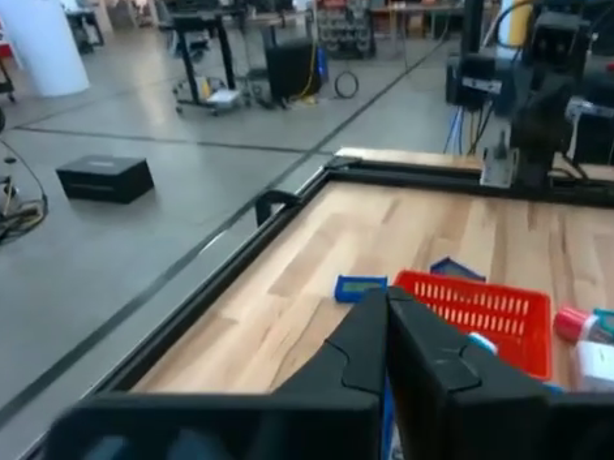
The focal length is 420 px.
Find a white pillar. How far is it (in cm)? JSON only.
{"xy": [28, 9], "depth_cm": 466.0}
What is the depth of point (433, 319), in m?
0.084
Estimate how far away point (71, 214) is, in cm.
273.9
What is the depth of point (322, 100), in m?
4.601
